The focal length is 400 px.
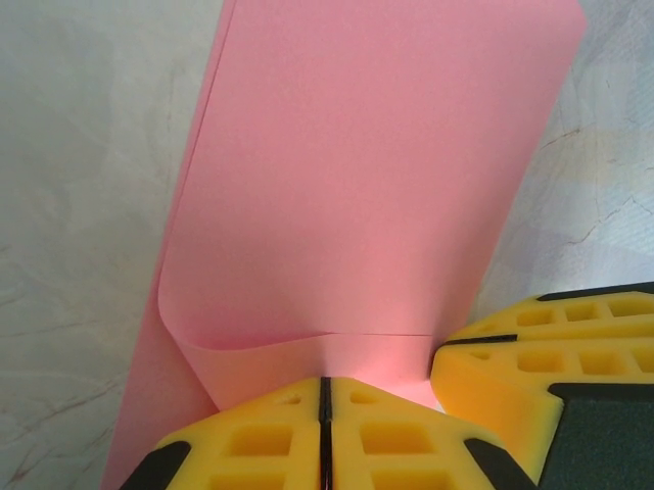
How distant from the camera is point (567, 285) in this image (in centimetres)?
17.3

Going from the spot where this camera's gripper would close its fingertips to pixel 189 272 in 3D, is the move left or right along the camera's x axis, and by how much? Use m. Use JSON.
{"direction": "left", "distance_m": 0.023}

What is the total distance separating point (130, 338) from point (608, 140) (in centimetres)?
18.1

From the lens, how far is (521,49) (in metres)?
0.106

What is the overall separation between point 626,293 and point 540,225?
0.036 m

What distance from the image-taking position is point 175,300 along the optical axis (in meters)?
0.066

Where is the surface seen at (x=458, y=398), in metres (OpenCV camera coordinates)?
(0.037, 0.041, 0.108)

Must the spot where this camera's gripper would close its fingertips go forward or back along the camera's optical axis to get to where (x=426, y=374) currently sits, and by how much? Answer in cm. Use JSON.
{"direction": "forward", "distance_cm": 2.7}

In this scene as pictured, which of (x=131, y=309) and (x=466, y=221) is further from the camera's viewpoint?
(x=466, y=221)

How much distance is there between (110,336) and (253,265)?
0.026 meters

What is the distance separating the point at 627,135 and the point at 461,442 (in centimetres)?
17.1

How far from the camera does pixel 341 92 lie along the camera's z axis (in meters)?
0.075

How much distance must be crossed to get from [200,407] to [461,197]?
8.1 cm

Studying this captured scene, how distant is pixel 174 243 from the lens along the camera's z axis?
0.064 meters

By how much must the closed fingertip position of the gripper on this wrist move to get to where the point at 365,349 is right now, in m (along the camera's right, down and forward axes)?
(0.010, -0.009, 0.007)

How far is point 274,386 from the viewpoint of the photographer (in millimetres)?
84

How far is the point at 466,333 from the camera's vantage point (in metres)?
0.119

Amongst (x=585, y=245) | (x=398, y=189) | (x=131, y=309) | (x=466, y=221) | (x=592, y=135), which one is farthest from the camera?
(x=585, y=245)

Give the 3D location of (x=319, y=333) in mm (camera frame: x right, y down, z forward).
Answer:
(0, 19, 89)

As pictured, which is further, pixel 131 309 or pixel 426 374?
pixel 426 374

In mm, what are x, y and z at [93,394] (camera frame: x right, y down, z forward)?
(-36, 23, 62)

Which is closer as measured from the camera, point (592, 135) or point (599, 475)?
point (599, 475)

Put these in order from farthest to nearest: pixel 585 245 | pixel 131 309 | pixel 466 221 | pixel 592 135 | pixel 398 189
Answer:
pixel 585 245 → pixel 592 135 → pixel 466 221 → pixel 398 189 → pixel 131 309

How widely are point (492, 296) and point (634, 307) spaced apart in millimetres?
38

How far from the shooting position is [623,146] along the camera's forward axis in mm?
169

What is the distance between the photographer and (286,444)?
0.227 ft

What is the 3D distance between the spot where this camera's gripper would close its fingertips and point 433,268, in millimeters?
44
